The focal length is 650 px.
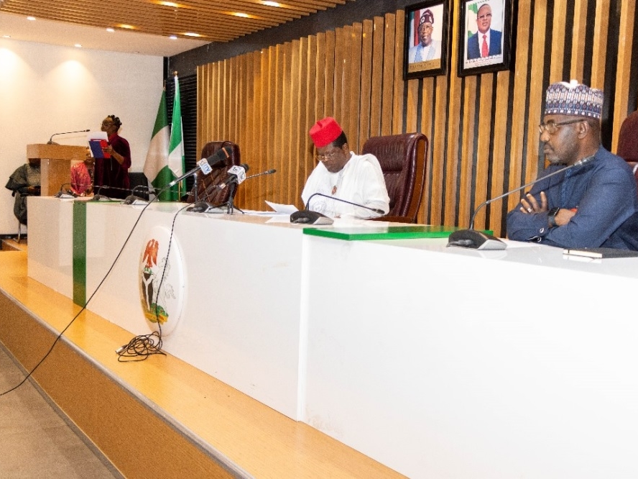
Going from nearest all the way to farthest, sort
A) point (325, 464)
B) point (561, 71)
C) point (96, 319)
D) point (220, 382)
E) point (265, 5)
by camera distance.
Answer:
point (325, 464) → point (220, 382) → point (96, 319) → point (561, 71) → point (265, 5)

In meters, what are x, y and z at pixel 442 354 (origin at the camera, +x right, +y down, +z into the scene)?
(0.24, 0.23, 1.28)

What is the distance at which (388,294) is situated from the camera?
1.40 m

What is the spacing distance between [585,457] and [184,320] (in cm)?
148

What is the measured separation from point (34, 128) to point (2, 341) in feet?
16.3

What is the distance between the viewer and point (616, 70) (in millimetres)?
3432

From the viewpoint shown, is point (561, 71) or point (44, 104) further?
point (44, 104)

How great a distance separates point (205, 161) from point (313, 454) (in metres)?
1.20

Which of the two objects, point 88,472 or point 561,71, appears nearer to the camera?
point 88,472

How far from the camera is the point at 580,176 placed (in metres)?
2.18

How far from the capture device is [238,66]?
6806 millimetres

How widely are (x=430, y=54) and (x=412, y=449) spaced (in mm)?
3584

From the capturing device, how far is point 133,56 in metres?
8.54

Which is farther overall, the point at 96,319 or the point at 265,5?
the point at 265,5

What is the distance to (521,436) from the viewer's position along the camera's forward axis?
1132 millimetres

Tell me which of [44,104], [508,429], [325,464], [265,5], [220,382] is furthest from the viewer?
[44,104]

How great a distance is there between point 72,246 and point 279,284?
2002 mm

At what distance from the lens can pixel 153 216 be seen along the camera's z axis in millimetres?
2430

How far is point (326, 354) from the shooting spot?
5.19 ft

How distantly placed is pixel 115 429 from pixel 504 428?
136cm

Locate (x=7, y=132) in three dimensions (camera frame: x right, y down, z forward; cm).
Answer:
(-370, -127, 778)

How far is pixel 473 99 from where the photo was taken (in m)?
4.21

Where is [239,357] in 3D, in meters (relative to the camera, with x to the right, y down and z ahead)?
(-0.23, 0.34, 1.91)
